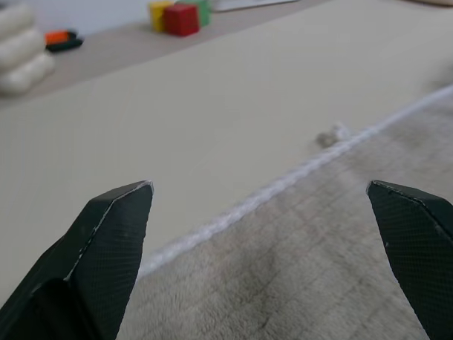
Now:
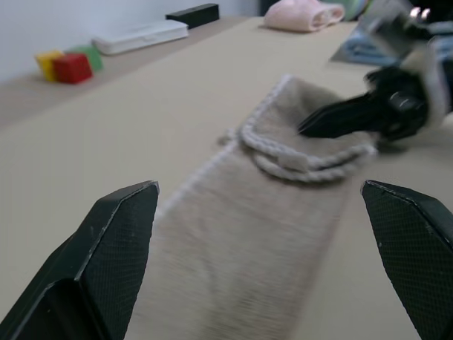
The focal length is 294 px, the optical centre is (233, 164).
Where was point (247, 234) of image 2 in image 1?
hidden
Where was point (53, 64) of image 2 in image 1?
[162, 13]
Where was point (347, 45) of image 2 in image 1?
out of view
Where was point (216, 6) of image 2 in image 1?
out of view
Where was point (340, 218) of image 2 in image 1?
out of view
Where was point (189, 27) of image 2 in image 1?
out of view
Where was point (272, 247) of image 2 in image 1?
hidden
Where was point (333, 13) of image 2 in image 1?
out of view
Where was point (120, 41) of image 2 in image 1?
out of view
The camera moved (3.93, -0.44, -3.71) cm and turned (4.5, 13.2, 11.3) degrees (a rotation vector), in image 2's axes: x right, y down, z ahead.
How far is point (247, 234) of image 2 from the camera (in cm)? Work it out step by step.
In image 1: hidden, so can't triangulate
Depth: about 18.8 cm
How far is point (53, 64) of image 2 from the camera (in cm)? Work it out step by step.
In image 1: (162, 13)
Lens distortion: small
Corrected for the turn = (162, 13) rotated by (-4.5, -13.2, -11.3) degrees = (60, 52)
Parallax in y = 52 - 64 = -12 px
Pixels from centre = 52 - 164 = -112 px
Depth = (focal length * move down - pixels from centre * move ahead) / parallax = (294 * (-0.44) - (-112) * (-3.71)) / (-12) = (-129.36 - 415.52) / (-12) = -544.88 / (-12) = 45.4 cm
